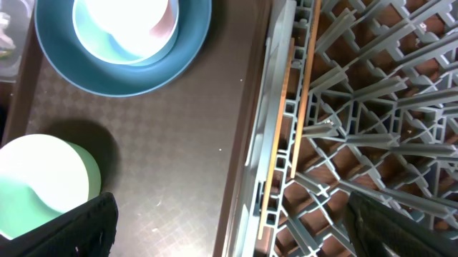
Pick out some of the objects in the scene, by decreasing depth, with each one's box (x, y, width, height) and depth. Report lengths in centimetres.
light green cup: [0, 134, 101, 106], 29.3 cm
blue bowl: [34, 0, 178, 97], 27.5 cm
light blue bowl: [72, 0, 107, 66], 26.4 cm
gray dish rack: [232, 0, 226, 256], 26.4 cm
white cup: [73, 0, 106, 66], 21.4 cm

